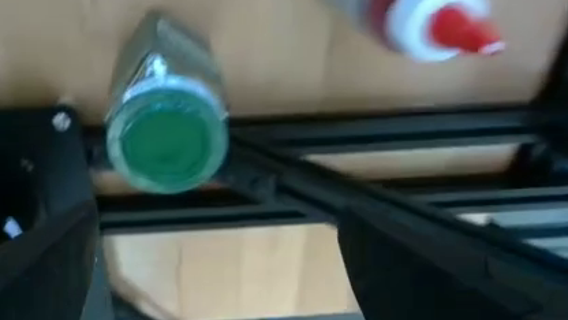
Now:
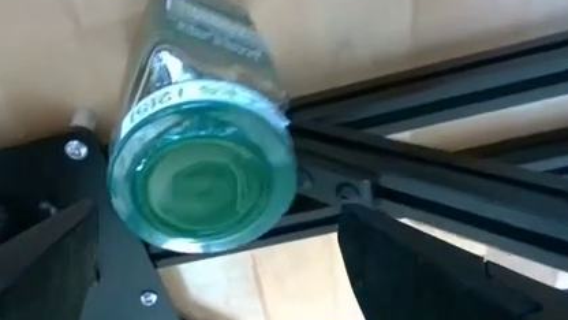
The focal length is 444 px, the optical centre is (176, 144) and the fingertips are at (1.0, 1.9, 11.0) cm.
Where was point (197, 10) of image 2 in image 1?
[177, 33]
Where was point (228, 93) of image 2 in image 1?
[193, 91]
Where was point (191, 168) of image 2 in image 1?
[162, 135]
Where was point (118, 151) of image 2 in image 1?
[116, 113]
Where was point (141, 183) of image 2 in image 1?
[128, 138]
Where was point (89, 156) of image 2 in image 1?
[70, 129]
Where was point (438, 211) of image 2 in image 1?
[327, 209]
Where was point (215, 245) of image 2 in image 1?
[167, 187]
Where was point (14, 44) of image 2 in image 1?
[29, 31]
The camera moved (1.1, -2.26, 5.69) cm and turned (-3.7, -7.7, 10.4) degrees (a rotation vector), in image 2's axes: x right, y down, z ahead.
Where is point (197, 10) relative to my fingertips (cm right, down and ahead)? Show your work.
Match in image 1: (177, 33)
Lens distortion: small
Corrected for the turn = (177, 33) rotated by (3.7, 7.7, -10.4) degrees = (214, -2)
Shift in x = 214 - 197 = 17 px
Pixels from centre = 214 - 176 = 38 px
Depth = (focal length * move right - pixels from centre * move ahead) / shift = (444 * 1.1 - 38 * 5.69) / 17 = (488.4 - 216.22) / 17 = 272.18 / 17 = 16.0 cm
Right of the camera = (x - centre x) * depth / focal length = (197 - 176) * 16.0 / 444 = 0.8 cm
Down from the camera = (y - centre y) * depth / focal length = (10 - 144) * 16.0 / 444 = -4.8 cm
Offset = (right, down, depth) - fingertips = (0.8, -4.8, 16.0) - (1.0, 1.9, 11.0) = (-0.2, -6.7, 5.0) cm
Between the fingers? no
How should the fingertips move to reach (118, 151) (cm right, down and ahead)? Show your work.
Match in image 1: (116, 113)
Lens distortion: small
Corrected for the turn = (116, 113) rotated by (3.7, 7.7, -10.4) degrees = (168, 91)
Shift in y = 91 - 151 = -60 px
Pixels from centre = 91 - 144 = -53 px
Depth = (focal length * move down - pixels from centre * move ahead) / shift = (444 * (-2.26) - (-53) * 5.69) / (-60) = (-1003.44 - (-301.57)) / (-60) = -701.87 / (-60) = 11.7 cm
Right of the camera = (x - centre x) * depth / focal length = (118 - 176) * 11.7 / 444 = -1.5 cm
Down from the camera = (y - centre y) * depth / focal length = (151 - 144) * 11.7 / 444 = 0.2 cm
Offset = (right, down, depth) - fingertips = (-1.5, 0.2, 11.7) - (1.0, 1.9, 11.0) = (-2.5, -1.7, 0.7) cm
Between the fingers? maybe
